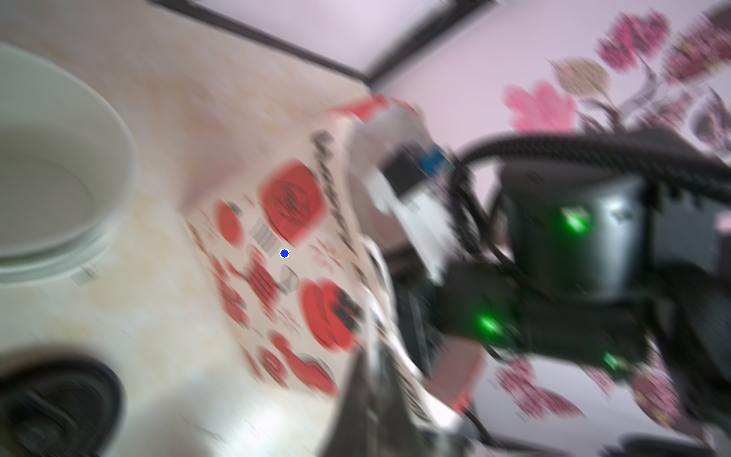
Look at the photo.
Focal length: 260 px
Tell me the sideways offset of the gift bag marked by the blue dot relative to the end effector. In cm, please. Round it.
6 cm to the left
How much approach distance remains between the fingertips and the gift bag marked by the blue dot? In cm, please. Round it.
around 11 cm
